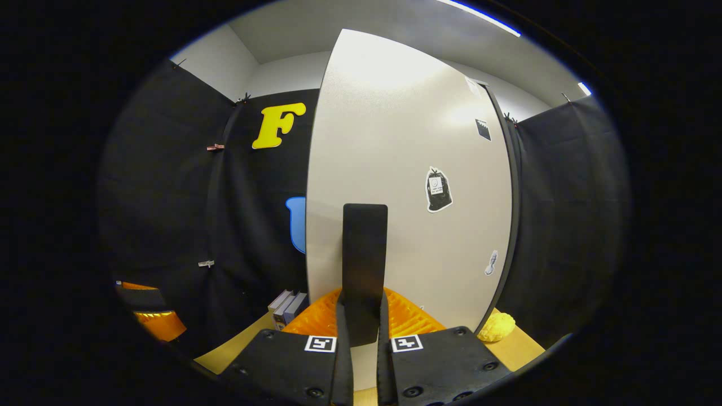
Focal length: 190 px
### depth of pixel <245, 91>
84.8 centimeters

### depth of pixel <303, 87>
85.8 centimeters

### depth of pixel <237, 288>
73.0 centimeters

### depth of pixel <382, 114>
18.8 centimeters

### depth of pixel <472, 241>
22.0 centimeters

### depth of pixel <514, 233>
24.7 centimeters

